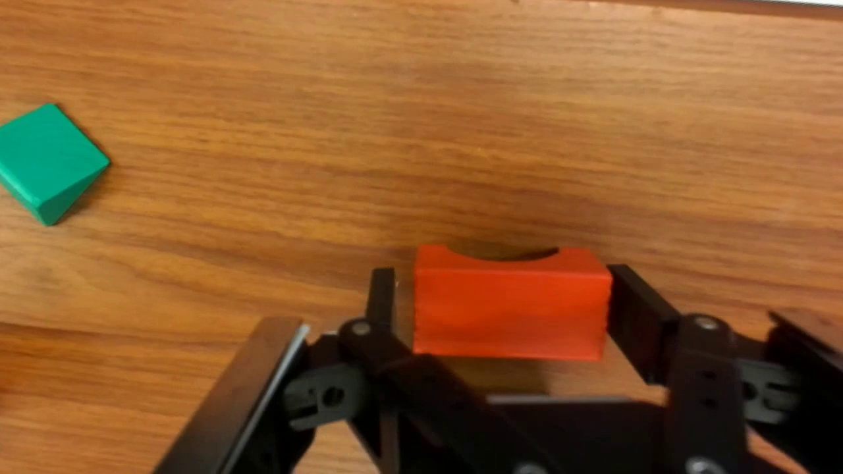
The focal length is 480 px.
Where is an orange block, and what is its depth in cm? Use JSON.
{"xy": [510, 315], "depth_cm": 15.0}
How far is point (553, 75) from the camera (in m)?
0.159
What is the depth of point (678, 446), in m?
0.073
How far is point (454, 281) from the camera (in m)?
0.149
